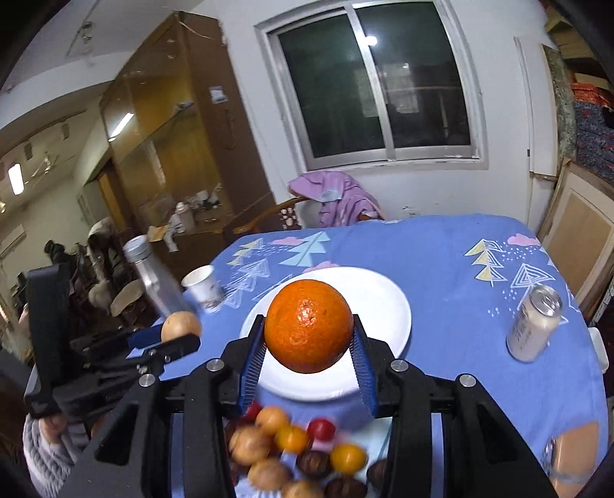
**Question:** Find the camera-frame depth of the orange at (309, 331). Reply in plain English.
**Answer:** From the viewpoint of this photo, the orange at (309, 331) is 10.1 cm away.

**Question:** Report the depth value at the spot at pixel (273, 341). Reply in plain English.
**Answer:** The distance from the camera to the spot at pixel (273, 341) is 10.6 cm.

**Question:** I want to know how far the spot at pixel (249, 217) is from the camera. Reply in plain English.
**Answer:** From the look of it, the spot at pixel (249, 217) is 134.8 cm from the camera.

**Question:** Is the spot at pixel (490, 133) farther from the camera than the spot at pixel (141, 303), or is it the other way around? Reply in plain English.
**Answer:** Of the two, the spot at pixel (490, 133) and the spot at pixel (141, 303), the farther is the spot at pixel (141, 303).

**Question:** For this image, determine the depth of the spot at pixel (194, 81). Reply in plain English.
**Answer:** In camera coordinates, the spot at pixel (194, 81) has a depth of 86.7 cm.

